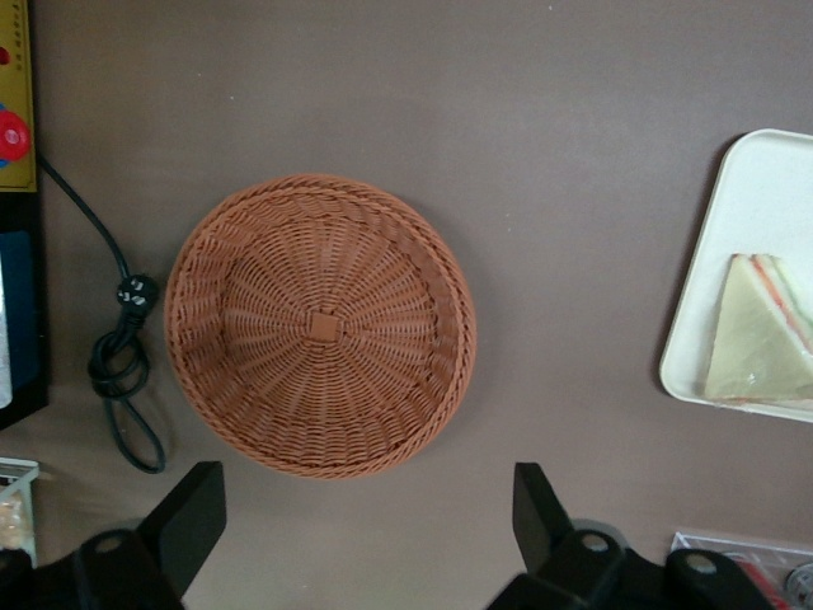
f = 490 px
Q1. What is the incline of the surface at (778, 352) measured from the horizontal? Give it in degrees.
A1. roughly 42 deg

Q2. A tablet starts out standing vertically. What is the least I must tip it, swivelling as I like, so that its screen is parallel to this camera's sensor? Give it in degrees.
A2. roughly 77 deg

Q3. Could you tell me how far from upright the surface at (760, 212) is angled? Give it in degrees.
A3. roughly 90 deg

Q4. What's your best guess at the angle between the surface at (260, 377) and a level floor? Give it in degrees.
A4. roughly 3 deg

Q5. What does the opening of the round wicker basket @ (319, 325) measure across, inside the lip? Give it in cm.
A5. roughly 27.3 centimeters

